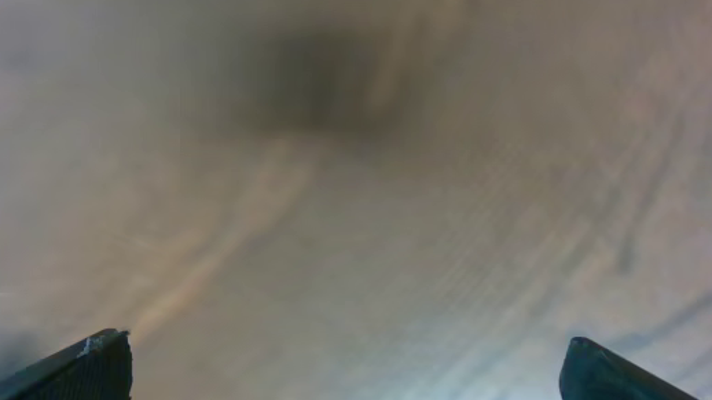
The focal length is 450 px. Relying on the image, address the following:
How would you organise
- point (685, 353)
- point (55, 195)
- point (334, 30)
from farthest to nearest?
point (55, 195) → point (334, 30) → point (685, 353)

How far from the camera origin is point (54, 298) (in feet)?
1.081

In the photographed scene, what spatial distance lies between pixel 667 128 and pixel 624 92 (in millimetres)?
32

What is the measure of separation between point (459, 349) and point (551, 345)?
0.053m

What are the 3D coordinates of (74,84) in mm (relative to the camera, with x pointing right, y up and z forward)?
(-228, 94, 353)

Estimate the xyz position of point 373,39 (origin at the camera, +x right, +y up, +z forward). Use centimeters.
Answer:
(1.2, 11.1, 31.2)

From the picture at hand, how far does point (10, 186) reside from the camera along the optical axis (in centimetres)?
35.1

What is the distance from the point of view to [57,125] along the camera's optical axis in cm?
35.1

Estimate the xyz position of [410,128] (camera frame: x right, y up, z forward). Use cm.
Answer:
(3.6, 4.7, 29.8)

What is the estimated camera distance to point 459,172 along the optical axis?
288 millimetres

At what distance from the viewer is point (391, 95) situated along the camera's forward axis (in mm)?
304

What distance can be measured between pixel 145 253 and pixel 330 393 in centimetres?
16.7

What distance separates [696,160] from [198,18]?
0.348m

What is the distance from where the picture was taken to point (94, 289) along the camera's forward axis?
0.324 m

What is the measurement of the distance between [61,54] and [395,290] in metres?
0.330

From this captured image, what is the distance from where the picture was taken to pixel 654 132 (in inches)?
10.68

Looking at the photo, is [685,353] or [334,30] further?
[334,30]

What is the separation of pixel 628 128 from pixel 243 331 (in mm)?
276

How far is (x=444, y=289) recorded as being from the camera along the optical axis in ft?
0.919

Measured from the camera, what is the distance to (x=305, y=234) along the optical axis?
30.1 centimetres

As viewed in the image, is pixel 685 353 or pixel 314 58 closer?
pixel 685 353

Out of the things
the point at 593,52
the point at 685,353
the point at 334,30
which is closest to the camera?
the point at 685,353

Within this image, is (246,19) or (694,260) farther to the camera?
(246,19)
